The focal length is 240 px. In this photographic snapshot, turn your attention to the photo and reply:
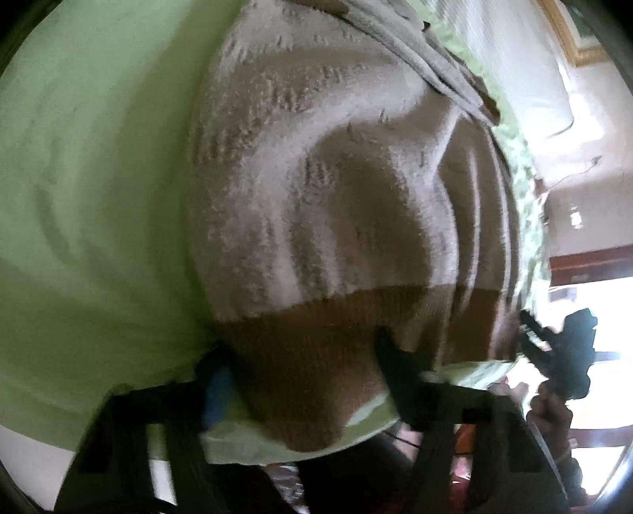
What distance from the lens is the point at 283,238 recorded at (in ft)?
0.324

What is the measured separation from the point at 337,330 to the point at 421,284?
0.054 m

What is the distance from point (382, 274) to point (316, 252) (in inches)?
1.44

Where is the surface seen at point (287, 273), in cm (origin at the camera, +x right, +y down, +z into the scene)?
(-1.1, 0.3, 9.9)

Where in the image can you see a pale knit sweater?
[317, 177]

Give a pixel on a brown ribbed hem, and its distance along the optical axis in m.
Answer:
[340,312], 0.108 m

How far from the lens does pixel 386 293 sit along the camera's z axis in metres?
0.118

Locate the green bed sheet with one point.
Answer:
(79, 197)

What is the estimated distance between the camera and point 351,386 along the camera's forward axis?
10.7 cm

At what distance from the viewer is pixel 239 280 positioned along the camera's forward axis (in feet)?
0.303

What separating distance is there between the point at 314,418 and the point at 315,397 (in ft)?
0.042

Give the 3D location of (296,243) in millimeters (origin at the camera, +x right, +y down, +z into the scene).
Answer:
(-7, -10, 102)

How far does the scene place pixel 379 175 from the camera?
0.116 meters

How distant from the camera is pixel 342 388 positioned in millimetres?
105

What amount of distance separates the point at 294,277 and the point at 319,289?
1.2cm

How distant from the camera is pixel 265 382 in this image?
99 mm

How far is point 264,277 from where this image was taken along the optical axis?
94 mm

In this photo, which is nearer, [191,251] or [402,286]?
[191,251]
